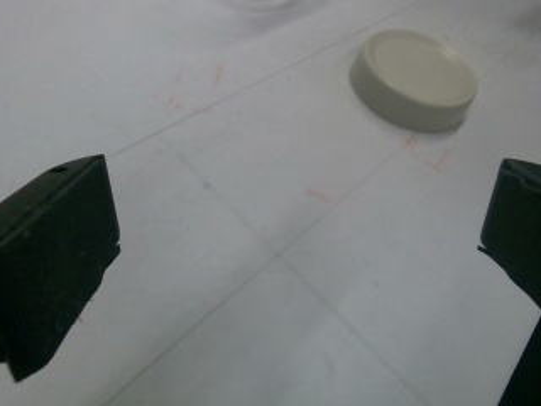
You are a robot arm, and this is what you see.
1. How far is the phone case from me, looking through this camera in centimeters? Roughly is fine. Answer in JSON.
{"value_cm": null}
